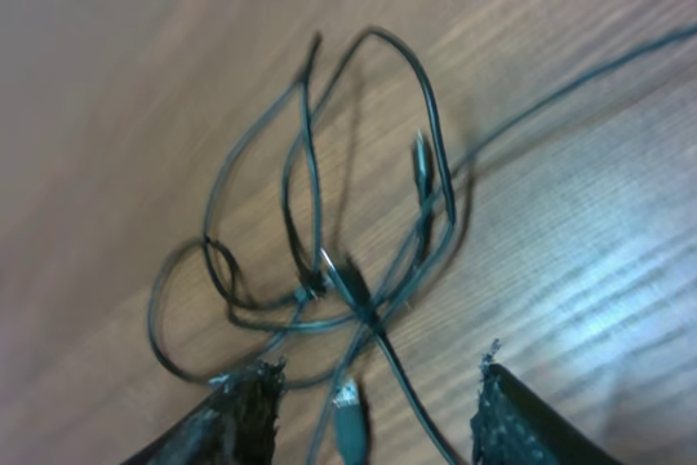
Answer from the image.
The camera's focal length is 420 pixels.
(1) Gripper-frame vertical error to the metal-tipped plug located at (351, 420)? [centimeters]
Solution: down: 10.5 centimeters
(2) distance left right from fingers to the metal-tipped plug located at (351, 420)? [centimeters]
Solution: left: 1.7 centimeters
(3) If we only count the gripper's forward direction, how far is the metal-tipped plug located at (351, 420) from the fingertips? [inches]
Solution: 3.2 inches
